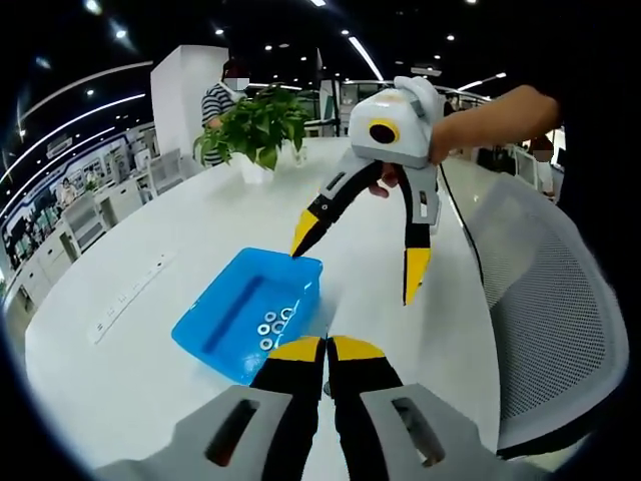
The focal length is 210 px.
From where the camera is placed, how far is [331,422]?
143 millimetres

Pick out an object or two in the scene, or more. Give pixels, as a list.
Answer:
- mesh chair [551, 302]

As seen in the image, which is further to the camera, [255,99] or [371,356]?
[255,99]

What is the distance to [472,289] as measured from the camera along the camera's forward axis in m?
0.26

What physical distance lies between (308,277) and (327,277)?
4.4 centimetres

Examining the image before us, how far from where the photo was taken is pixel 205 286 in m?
0.30

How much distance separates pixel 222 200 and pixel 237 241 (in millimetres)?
277

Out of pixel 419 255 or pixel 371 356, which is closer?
pixel 371 356

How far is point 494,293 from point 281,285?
36.4 centimetres

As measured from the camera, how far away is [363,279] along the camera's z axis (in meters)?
0.30

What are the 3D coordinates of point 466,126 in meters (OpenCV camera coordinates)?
(0.176, -0.143, 0.191)

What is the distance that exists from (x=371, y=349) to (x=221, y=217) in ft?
1.68

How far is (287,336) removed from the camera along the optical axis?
7.44 inches

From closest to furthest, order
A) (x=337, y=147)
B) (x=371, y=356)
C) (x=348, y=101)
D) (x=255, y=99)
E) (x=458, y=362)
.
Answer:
(x=371, y=356)
(x=458, y=362)
(x=255, y=99)
(x=337, y=147)
(x=348, y=101)

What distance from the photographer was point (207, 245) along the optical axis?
0.40m

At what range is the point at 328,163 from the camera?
860mm

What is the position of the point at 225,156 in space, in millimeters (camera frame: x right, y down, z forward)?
(-329, -281, 606)

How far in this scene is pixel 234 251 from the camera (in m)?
0.38
